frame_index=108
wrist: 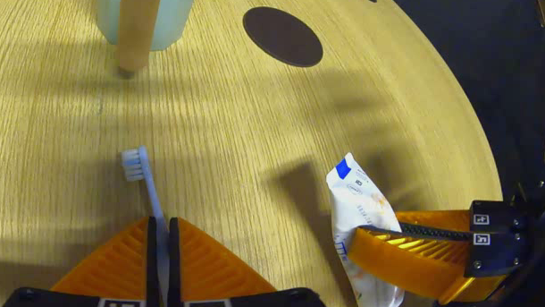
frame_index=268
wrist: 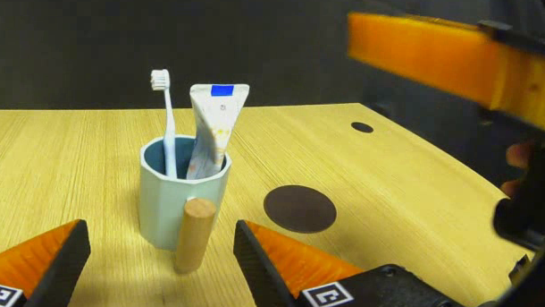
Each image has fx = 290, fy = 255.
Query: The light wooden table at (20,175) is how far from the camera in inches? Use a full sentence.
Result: The camera is separated from the light wooden table at (20,175) by 10.7 inches.
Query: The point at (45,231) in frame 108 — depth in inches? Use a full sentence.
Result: Looking through the camera, the point at (45,231) in frame 108 is about 4.1 inches away.
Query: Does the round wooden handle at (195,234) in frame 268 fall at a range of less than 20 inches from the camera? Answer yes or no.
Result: Yes
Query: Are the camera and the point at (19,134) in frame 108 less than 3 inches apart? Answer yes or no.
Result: No
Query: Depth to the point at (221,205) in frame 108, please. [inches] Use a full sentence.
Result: From the lens, the point at (221,205) in frame 108 is about 6.2 inches away.
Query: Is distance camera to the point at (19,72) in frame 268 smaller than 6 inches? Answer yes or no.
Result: No
